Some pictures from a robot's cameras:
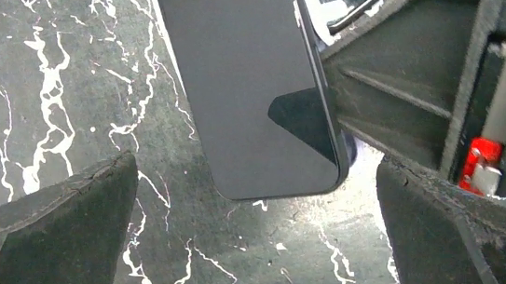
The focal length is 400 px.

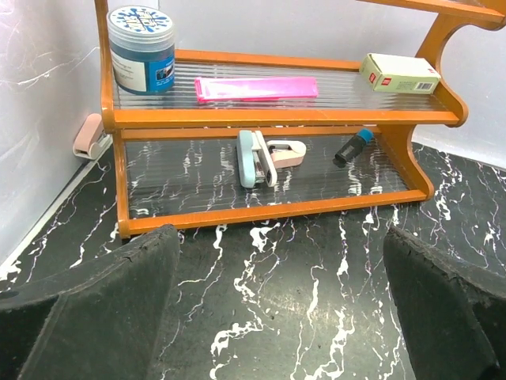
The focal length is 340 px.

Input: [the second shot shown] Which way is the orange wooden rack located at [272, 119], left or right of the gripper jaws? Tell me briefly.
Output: Looks like left.
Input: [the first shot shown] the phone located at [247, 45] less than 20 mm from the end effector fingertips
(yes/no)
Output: no
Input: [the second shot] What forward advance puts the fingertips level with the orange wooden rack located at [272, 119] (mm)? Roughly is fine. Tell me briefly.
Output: Roughly 237 mm ahead of the tips.
